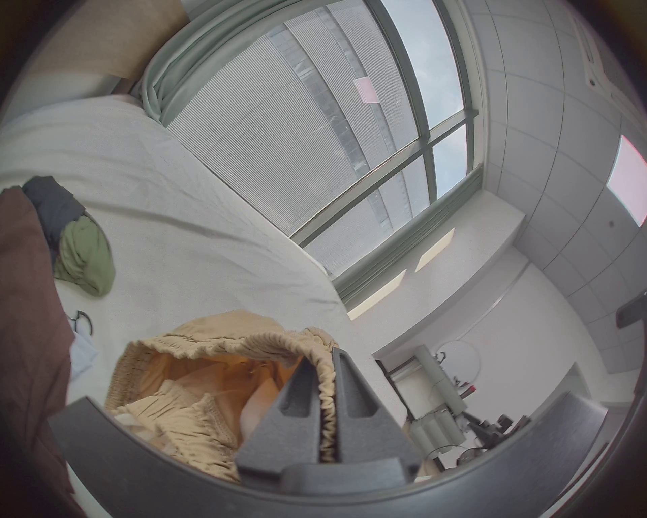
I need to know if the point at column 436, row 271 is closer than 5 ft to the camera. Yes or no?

no

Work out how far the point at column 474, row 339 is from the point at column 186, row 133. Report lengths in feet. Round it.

12 ft

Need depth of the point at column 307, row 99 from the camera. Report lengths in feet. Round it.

3 ft

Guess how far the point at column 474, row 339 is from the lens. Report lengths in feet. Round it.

6 ft

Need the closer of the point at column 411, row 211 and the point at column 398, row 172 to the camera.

the point at column 398, row 172

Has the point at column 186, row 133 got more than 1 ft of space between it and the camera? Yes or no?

yes

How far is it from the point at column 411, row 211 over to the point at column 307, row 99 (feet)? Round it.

5 ft

